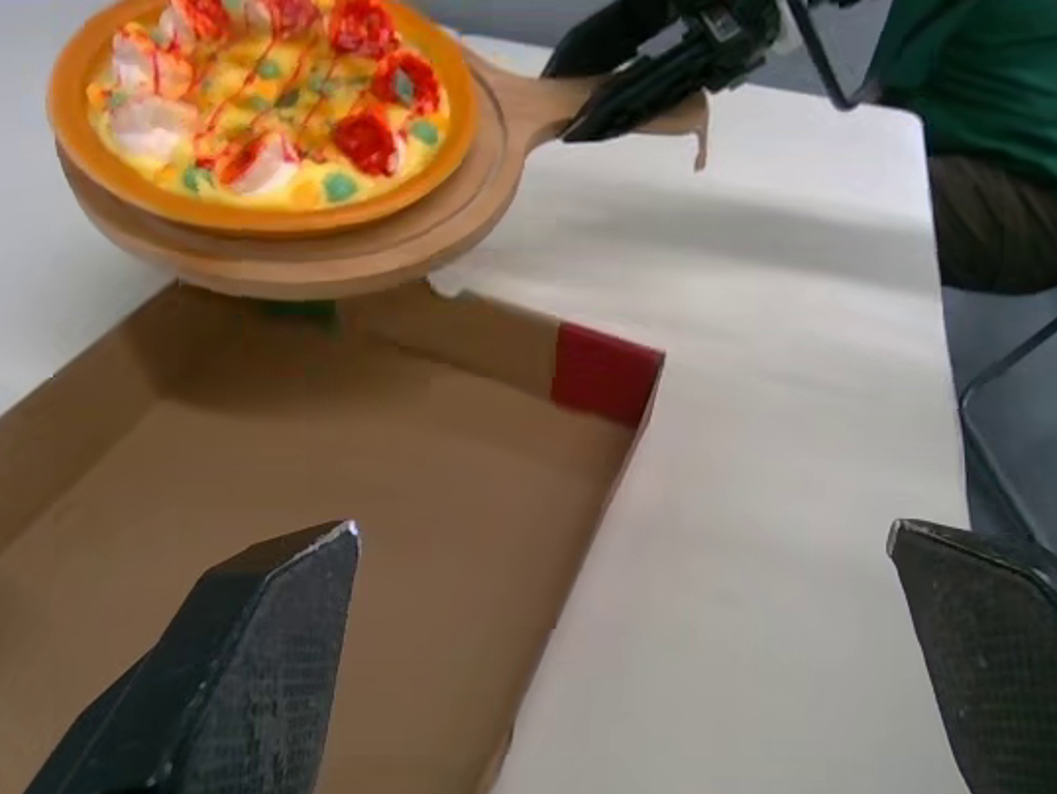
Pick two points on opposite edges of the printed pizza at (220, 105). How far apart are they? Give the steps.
True size ≈ 13.3 cm
Edges: (89, 105), (448, 105)
Apparent size = 448 − 89 = 359 px
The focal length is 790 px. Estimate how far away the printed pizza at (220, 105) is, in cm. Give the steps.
Distance = focal length × true size / apparent size = 790 × 13.3 / 359 = 29.3 cm
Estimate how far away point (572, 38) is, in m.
0.36
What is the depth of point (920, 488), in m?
0.35
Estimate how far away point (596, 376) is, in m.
0.35
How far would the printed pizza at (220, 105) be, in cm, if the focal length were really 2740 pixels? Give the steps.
Distance = focal length × true size / apparent size = 2740 × 13.3 / 359 = 101.5 cm
